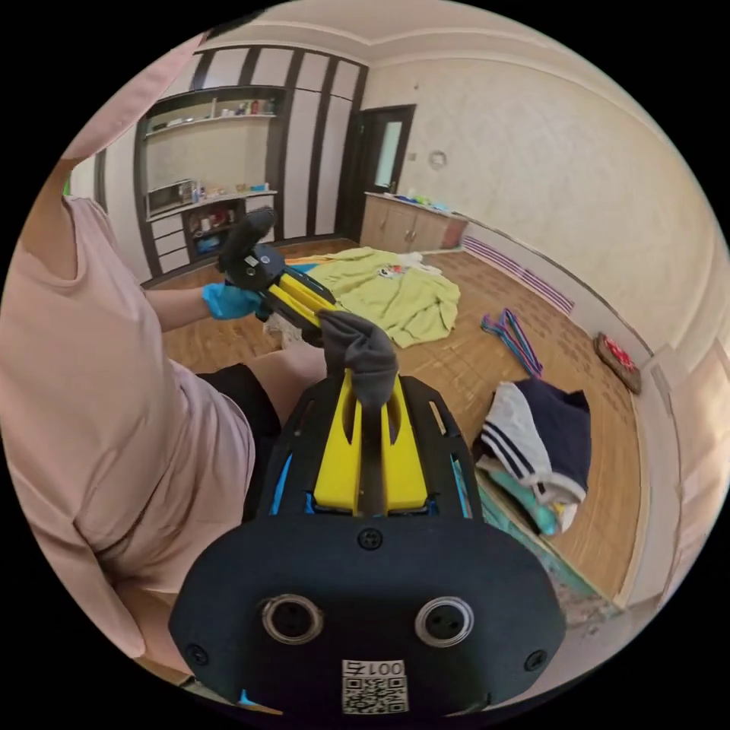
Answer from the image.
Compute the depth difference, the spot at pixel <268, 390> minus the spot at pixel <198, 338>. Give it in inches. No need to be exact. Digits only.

-36

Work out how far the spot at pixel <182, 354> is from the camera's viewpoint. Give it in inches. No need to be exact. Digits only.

47

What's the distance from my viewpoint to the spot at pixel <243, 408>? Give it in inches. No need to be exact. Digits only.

14

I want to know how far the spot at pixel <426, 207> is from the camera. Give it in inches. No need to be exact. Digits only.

66

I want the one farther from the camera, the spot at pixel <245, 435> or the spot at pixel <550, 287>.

spot at pixel <550, 287>

